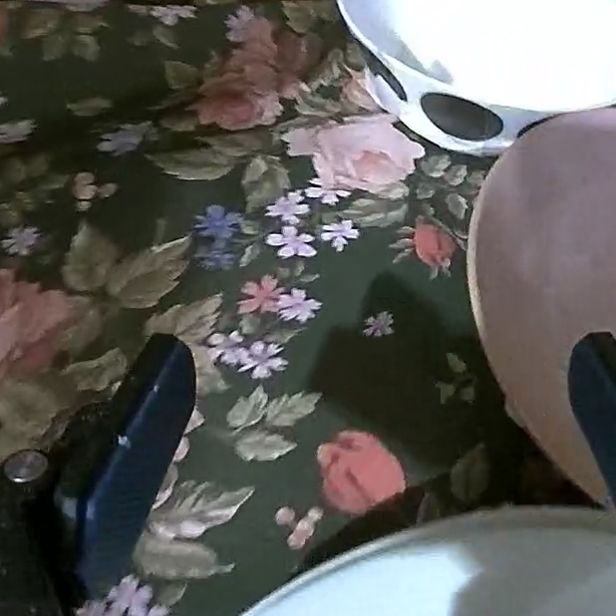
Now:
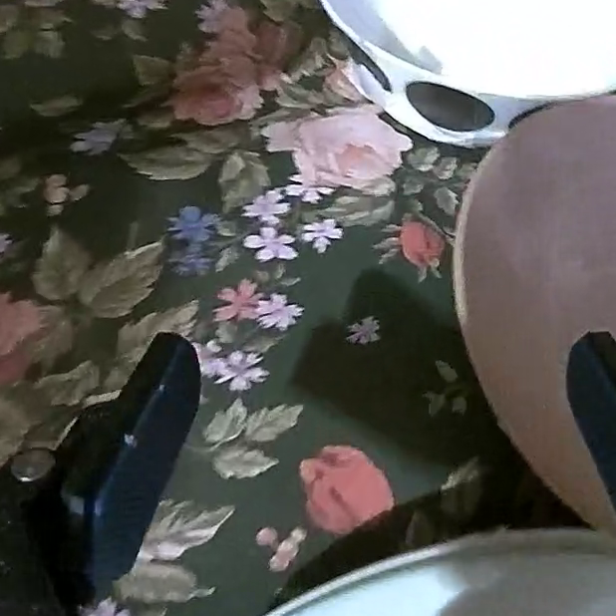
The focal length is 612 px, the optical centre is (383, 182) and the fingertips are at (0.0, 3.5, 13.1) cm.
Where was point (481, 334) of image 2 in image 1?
[492, 329]
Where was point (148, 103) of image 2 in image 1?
[174, 106]
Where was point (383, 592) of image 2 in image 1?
[386, 575]
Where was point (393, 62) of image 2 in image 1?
[408, 73]
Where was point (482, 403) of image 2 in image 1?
[493, 391]
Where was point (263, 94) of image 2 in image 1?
[283, 101]
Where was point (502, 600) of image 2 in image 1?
[504, 585]
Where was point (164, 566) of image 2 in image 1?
[186, 544]
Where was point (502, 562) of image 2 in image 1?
[506, 540]
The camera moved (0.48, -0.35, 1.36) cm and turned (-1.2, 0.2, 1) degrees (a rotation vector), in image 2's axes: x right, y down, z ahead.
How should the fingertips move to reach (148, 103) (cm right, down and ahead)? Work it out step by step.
Match in image 1: (174, 106)
Lens distortion: too large to triangulate
Depth by eye ~ 22.4 cm
Right of the camera ~ -9.1 cm
Down from the camera ~ -3.1 cm
From the fingertips = (right, down, depth) - fingertips = (-9.1, -3.1, 22.4) - (0.0, 3.5, 13.1) = (-9.1, -6.6, 9.3) cm
Is that point where the fingertips would close? no
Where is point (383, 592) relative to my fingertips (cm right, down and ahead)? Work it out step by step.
Match in image 1: (386, 575)
Lens distortion: too large to triangulate
Depth by eye ~ 11.4 cm
Right of the camera ~ 0.0 cm
Down from the camera ~ 9.1 cm
From the fingertips = (right, down, depth) - fingertips = (0.0, 9.1, 11.4) - (0.0, 3.5, 13.1) = (0.0, 5.6, -1.7) cm
Is that point where the fingertips would close? no
